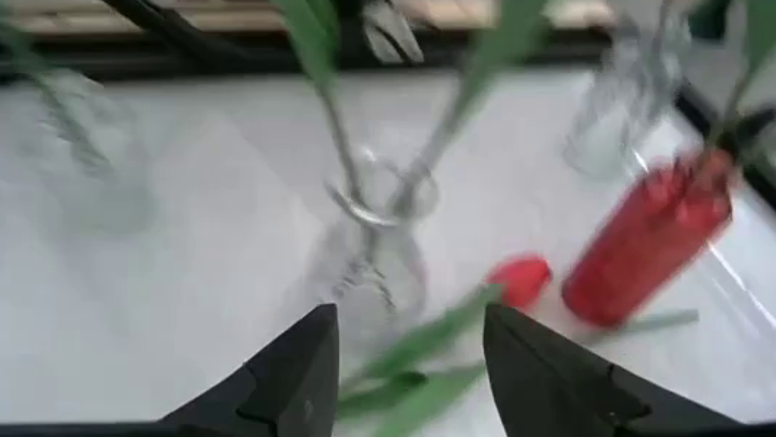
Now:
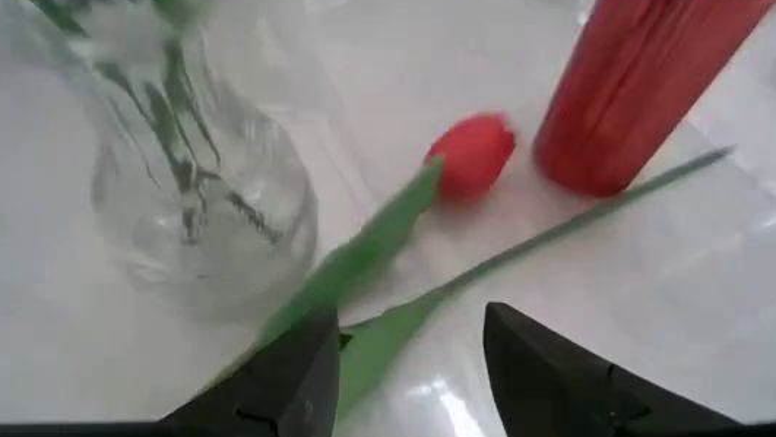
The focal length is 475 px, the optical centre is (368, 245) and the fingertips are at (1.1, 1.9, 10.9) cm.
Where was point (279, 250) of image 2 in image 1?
[391, 314]
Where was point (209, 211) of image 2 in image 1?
[359, 286]
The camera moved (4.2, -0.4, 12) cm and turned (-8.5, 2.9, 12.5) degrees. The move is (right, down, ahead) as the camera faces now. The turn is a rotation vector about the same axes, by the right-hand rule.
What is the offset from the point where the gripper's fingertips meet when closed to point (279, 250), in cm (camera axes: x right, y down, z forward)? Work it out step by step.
Match in image 1: (391, 314)
Lens distortion: small
Corrected for the turn = (391, 314) rotated by (8.5, -2.9, -12.5) degrees = (374, 240)
Parallax in x = 374 - 279 = 95 px
Pixels from centre = 374 - 368 = 6 px
Depth = (focal length * move right - pixels from centre * move ahead) / parallax = (475 * 4.2 - 6 * 12) / 95 = (1995 - 72) / 95 = 1923 / 95 = 20.2 cm
Right of the camera = (x - centre x) * depth / focal length = (279 - 368) * 20.2 / 475 = -3.8 cm
Down from the camera = (y - centre y) * depth / focal length = (250 - 245) * 20.2 / 475 = 0.2 cm
From the fingertips = (right, down, depth) - fingertips = (-3.8, 0.2, 20.2) - (1.1, 1.9, 10.9) = (-4.9, -1.7, 9.3) cm
Between the fingers? no
